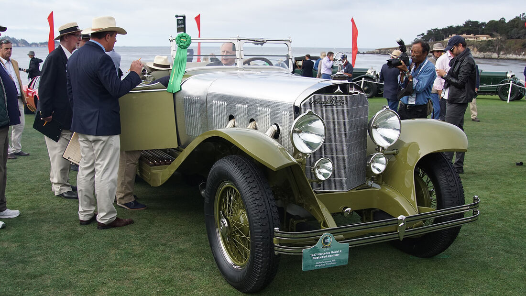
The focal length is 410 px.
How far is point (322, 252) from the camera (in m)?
2.428
